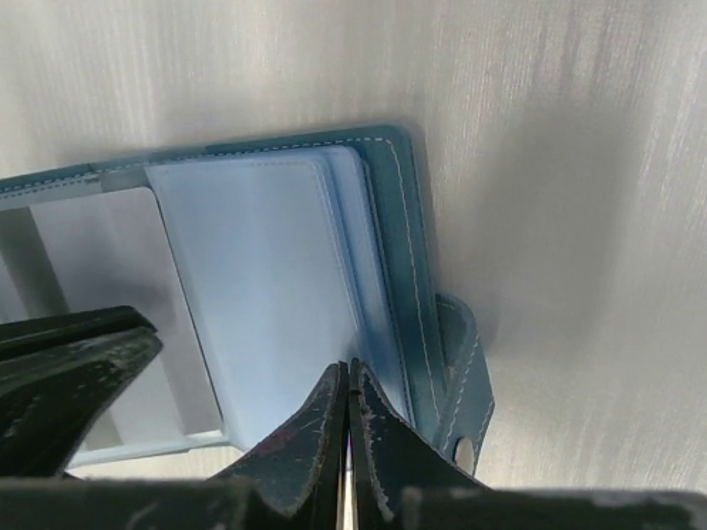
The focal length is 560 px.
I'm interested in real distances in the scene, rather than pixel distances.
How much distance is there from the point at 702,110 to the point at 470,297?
60 millimetres

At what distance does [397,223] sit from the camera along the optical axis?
0.423ft

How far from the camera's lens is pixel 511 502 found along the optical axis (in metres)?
0.03

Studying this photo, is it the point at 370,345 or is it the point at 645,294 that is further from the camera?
the point at 370,345

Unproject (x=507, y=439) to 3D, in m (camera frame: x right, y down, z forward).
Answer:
(0.040, 0.046, 0.143)

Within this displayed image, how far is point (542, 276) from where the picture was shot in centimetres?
12.2

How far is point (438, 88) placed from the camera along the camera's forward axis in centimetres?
11.8

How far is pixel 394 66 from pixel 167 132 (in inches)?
2.84

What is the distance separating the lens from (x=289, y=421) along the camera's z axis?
0.10 meters

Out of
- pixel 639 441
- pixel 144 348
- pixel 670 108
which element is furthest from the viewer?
pixel 144 348

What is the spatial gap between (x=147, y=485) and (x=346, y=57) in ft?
0.36

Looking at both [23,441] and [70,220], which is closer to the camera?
[23,441]

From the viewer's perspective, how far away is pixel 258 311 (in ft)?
0.51

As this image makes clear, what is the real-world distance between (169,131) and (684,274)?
0.435 feet

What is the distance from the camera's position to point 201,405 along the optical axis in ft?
0.59

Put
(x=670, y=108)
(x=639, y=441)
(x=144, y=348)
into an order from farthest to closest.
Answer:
(x=144, y=348) → (x=639, y=441) → (x=670, y=108)

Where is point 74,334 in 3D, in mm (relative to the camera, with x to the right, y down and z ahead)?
(-74, 18, 147)

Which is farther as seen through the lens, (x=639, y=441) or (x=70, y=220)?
(x=70, y=220)

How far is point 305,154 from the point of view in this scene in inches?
5.11

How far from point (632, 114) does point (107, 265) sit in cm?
14.0

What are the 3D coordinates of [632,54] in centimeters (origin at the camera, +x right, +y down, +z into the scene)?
(4.9, -3.7, 9.9)

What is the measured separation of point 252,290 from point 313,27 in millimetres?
68

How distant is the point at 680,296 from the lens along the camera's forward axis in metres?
0.11
